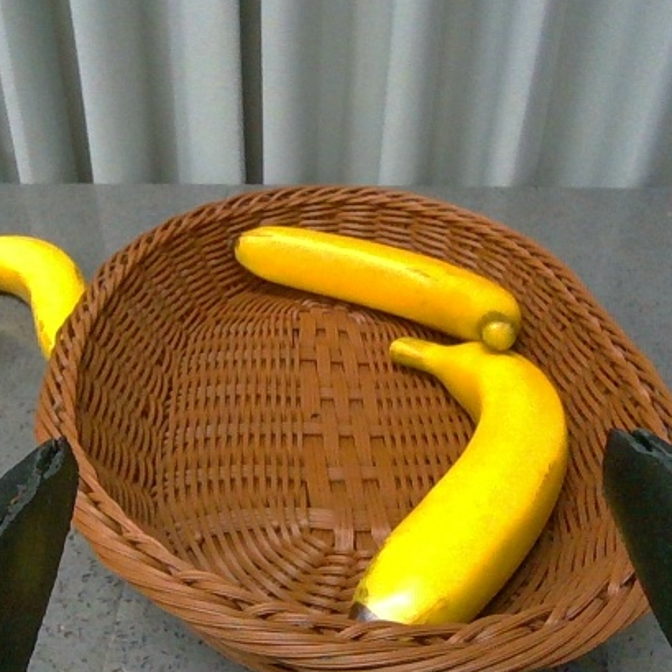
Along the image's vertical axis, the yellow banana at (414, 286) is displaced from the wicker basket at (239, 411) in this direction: up.
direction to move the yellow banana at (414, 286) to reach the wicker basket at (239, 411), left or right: left
